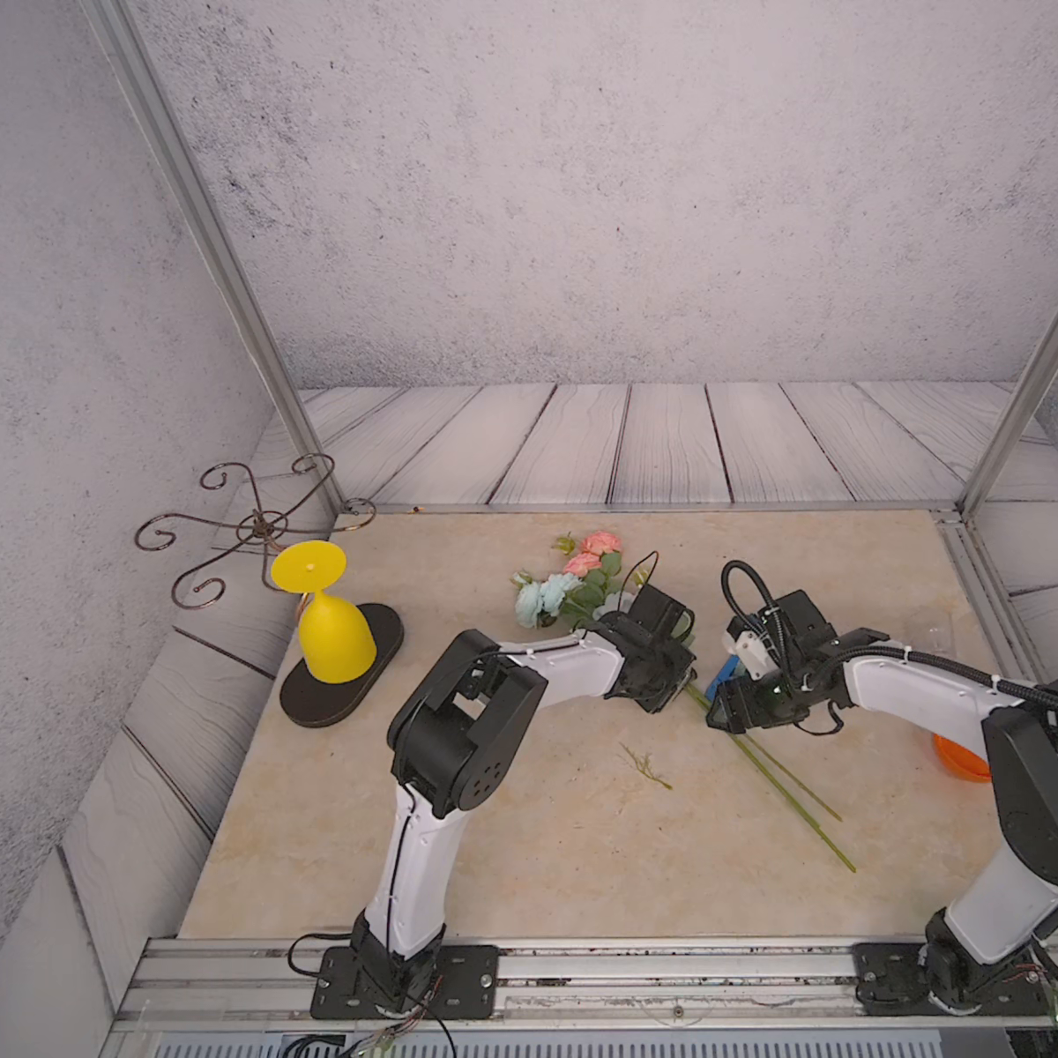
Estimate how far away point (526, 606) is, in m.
1.046
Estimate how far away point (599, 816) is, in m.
0.875
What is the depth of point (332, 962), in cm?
75.9
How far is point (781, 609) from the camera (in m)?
0.768
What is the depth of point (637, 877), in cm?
82.6
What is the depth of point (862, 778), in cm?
90.9
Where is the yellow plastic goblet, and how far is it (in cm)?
(332, 637), 76.8 cm
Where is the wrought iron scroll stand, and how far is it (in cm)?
(257, 525), 76.7 cm
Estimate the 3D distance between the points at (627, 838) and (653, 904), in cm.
8.2
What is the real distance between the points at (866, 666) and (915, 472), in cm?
71.1
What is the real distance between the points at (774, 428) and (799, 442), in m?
0.057
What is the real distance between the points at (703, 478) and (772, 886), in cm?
68.8
